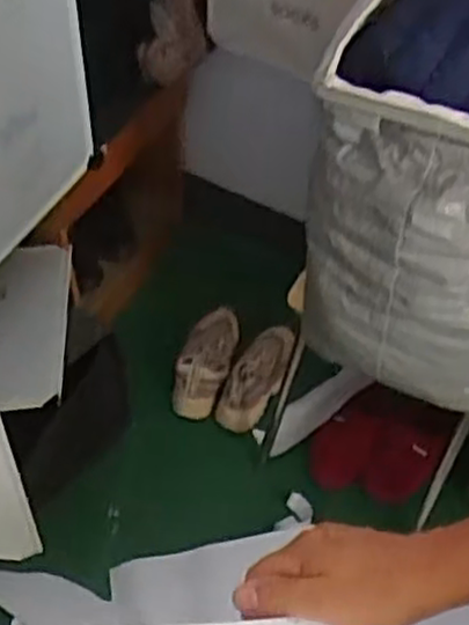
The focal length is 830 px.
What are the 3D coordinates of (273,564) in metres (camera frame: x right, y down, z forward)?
(0.024, 0.156, 0.494)

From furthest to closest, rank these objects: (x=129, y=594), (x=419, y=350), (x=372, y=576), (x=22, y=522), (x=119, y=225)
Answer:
(x=119, y=225), (x=129, y=594), (x=419, y=350), (x=22, y=522), (x=372, y=576)

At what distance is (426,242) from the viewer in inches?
38.55

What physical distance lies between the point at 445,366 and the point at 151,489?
69.0 cm

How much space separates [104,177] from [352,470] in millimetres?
799

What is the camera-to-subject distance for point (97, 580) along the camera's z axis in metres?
1.576

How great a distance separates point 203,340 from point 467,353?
2.443ft

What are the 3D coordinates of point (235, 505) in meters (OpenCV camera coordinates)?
(0.002, 0.377, 1.583)

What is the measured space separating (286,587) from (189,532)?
3.763ft

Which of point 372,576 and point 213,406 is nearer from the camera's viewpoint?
point 372,576

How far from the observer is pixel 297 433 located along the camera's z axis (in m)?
1.704

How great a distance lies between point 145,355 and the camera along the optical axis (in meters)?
2.038

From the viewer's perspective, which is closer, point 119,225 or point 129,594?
point 129,594

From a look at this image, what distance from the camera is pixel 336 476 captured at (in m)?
1.601

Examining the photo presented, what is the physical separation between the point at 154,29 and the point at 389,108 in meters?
0.770

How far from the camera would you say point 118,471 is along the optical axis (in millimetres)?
1562

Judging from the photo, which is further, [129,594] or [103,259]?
[103,259]

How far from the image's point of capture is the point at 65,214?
1.873m

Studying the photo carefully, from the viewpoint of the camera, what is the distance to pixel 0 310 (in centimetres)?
151.8

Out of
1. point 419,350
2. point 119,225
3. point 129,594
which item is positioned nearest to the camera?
point 419,350

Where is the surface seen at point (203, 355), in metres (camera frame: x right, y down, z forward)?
(-0.062, 0.090, 1.674)

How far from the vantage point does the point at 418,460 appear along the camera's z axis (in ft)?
5.223

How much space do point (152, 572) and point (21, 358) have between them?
18.42 inches
